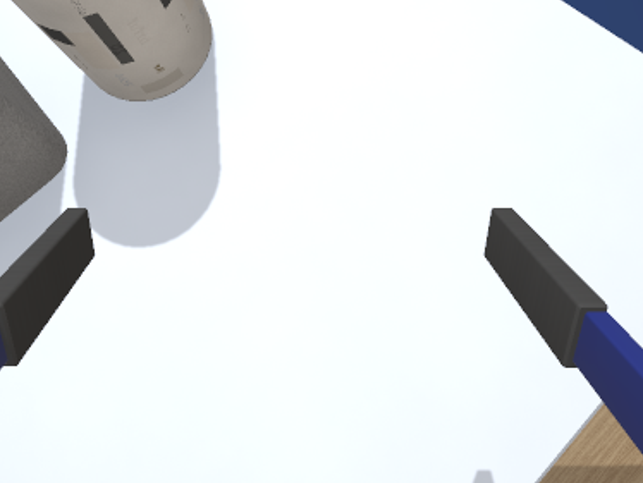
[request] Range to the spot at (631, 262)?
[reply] around 9.4 inches
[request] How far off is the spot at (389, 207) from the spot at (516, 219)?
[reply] around 4.7 inches
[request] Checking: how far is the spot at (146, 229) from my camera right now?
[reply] around 9.8 inches
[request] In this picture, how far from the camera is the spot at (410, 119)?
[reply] around 10.0 inches
